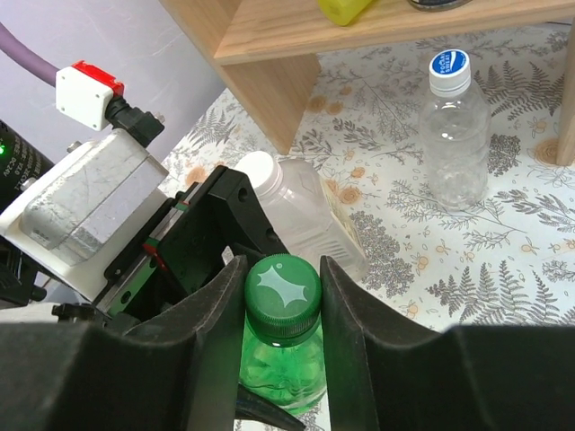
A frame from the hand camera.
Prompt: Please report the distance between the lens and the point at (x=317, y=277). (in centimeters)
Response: ~13.1 centimeters

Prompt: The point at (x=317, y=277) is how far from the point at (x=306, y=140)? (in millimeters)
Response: ~490 millimeters

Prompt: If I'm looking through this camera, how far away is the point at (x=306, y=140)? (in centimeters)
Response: ~59.6 centimeters

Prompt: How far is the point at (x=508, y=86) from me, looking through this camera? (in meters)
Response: ~0.478 meters

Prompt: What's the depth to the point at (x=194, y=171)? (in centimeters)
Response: ~69.0 centimeters

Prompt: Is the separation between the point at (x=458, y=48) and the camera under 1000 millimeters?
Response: yes

